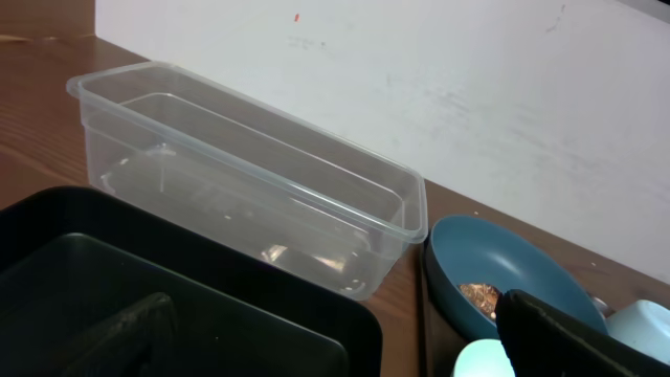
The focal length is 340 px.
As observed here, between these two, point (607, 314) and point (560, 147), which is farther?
point (560, 147)

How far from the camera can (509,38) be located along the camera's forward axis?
49.9cm

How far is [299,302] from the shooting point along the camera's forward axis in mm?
269

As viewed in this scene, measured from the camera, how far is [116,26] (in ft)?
1.968

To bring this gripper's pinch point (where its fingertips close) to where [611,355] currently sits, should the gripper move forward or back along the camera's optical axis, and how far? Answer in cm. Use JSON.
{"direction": "back", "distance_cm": 3.5}

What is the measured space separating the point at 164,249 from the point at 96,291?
2.03 inches

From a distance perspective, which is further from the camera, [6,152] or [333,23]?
[333,23]

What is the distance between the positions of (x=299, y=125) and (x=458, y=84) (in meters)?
0.300

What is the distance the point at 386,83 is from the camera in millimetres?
558

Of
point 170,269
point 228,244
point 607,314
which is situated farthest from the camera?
point 607,314

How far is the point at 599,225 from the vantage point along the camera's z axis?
60.7 cm

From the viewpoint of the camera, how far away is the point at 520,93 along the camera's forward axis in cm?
53.0

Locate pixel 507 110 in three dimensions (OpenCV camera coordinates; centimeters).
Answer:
(27.3, -12.7, 54.5)

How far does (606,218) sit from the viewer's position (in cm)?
59.9

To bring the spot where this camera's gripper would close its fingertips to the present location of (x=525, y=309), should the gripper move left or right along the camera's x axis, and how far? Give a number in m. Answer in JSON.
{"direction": "right", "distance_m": 0.048}

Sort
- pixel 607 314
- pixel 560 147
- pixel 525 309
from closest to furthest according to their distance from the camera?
pixel 525 309 → pixel 607 314 → pixel 560 147

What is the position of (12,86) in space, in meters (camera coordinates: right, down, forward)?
(-0.393, -0.124, 0.407)

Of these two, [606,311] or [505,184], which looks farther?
[505,184]

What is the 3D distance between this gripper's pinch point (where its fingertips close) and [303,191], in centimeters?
17.0

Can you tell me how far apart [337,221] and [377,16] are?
384 mm

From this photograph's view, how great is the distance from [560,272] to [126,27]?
0.777 meters

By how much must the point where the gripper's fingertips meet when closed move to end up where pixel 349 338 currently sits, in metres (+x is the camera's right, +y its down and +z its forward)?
(0.010, 0.086, 0.176)

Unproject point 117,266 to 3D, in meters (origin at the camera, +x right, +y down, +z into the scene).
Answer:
(-0.170, 0.060, 0.261)

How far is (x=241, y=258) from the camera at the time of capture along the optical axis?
0.263 metres

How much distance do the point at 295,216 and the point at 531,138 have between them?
0.463 m

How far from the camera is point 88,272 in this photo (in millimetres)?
249

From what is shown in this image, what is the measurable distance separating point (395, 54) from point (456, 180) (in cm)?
24.6
